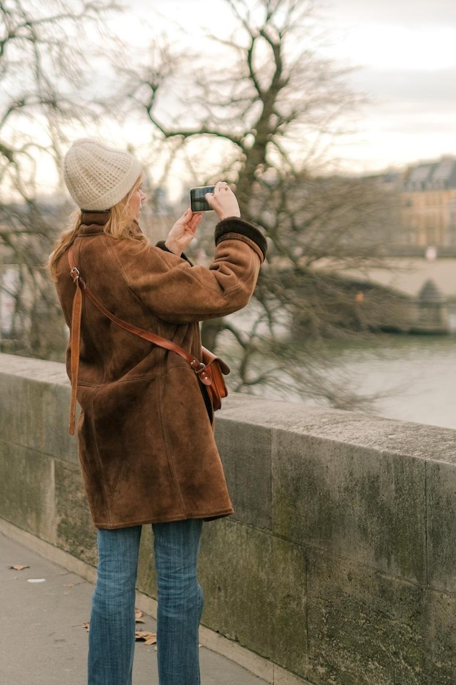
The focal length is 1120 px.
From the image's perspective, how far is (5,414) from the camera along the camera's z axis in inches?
213

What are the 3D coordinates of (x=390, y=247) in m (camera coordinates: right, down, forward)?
(2.78, -1.63, 19.20)

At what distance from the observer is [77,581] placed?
462 cm

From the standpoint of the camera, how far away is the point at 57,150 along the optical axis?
14.3 m

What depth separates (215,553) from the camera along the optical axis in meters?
3.69

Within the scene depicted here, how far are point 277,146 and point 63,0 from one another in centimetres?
496

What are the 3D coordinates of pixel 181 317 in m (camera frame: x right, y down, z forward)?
(-0.12, -0.06, 2.75)

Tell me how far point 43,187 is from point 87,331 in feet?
40.4

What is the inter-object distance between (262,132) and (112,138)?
356 cm

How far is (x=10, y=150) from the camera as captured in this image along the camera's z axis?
48.2 feet

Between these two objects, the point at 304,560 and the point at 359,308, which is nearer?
the point at 304,560

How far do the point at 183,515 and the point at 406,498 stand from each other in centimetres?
56

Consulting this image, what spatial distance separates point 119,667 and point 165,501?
48 cm

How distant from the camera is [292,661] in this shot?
3300 mm

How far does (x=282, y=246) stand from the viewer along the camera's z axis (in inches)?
735

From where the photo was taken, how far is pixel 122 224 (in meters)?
2.80

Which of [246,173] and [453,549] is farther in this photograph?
[246,173]

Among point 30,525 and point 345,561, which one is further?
point 30,525

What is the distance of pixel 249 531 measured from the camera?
3.50m

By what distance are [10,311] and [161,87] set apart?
600 cm

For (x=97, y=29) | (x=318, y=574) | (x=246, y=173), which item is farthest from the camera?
(x=246, y=173)

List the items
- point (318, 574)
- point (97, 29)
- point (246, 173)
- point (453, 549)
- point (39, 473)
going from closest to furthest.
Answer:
point (453, 549), point (318, 574), point (39, 473), point (97, 29), point (246, 173)

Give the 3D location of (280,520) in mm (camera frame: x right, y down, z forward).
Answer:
(154, 523, 3331)
